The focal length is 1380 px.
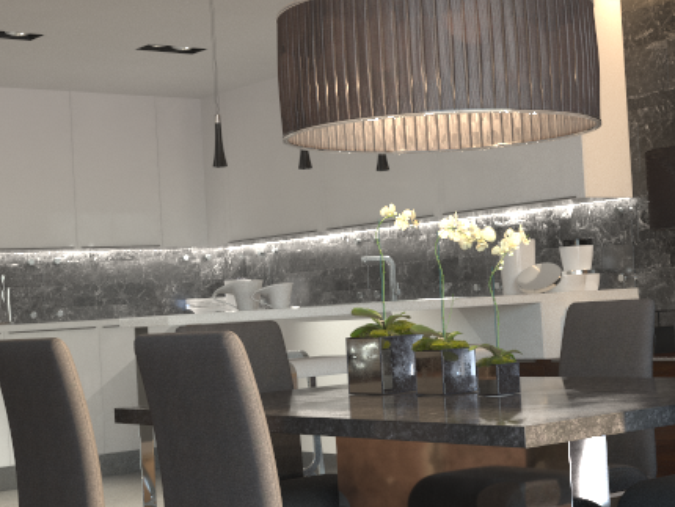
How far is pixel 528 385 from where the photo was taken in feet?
11.8

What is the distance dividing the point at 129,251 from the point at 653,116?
4273mm

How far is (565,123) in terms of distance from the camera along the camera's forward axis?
341 cm

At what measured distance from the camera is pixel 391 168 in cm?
807

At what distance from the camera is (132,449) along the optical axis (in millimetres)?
9080

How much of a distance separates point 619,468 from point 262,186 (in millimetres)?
5505

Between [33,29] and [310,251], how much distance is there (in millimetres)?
2734

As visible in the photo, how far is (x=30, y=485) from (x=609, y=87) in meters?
4.47

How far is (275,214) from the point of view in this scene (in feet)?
29.8

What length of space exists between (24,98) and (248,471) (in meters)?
6.97

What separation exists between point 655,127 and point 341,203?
2285mm

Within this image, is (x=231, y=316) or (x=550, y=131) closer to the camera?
(x=550, y=131)

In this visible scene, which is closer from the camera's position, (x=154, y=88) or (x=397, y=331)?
(x=397, y=331)

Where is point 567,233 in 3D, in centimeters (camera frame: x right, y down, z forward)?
(124, -11, 736)

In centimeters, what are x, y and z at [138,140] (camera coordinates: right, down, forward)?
(-132, -76, 953)

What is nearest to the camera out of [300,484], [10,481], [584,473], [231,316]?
[584,473]

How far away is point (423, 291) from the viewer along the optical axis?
27.5 ft

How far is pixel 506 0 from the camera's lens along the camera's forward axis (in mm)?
3100

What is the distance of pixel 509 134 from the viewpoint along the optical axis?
3.59 m

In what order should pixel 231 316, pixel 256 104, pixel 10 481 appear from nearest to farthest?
pixel 231 316
pixel 10 481
pixel 256 104

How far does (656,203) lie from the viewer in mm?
6088

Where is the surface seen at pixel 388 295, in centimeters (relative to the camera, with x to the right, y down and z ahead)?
(32, 26, 866)
